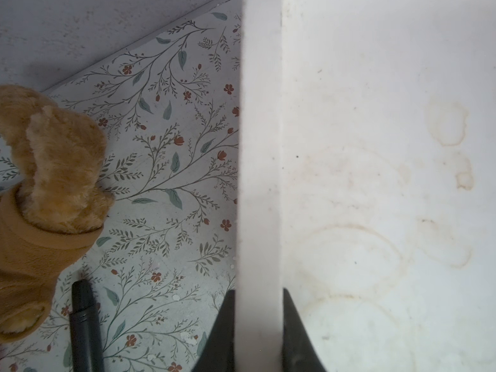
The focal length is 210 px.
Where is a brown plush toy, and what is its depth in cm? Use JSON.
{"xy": [41, 224], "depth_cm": 24.2}
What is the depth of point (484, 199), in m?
0.105
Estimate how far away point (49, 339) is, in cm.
31.1
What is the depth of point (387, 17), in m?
0.112
